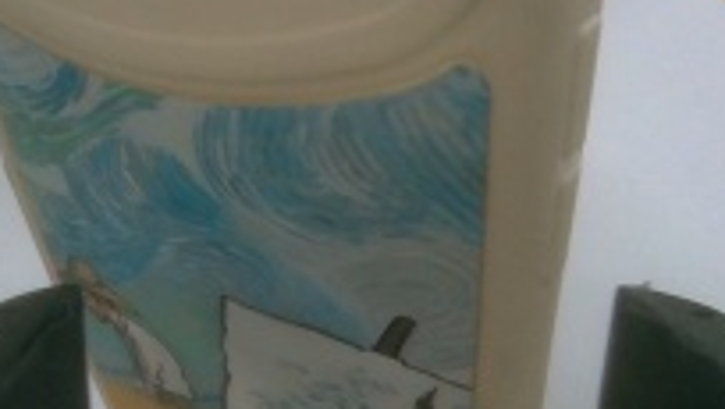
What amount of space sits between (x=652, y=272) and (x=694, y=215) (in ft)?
0.123

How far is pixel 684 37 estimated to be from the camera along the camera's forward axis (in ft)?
1.252

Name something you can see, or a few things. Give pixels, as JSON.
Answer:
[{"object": "phone case", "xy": [307, 211]}]

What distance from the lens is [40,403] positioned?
79mm

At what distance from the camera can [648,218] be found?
0.285 metres

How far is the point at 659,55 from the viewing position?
367mm

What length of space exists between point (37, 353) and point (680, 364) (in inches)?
2.73

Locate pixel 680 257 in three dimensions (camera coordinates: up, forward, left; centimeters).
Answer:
(-1.9, 27.2, -10.6)

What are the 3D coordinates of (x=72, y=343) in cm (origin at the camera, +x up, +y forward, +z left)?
(-1.7, 9.0, 3.5)

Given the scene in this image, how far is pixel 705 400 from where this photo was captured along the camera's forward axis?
82 mm

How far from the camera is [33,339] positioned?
8.0cm

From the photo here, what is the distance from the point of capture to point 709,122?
0.333 m

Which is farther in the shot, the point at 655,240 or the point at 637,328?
the point at 655,240

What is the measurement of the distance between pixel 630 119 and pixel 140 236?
0.256 metres

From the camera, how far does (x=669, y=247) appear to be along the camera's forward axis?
0.904 feet

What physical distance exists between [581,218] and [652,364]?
0.195m
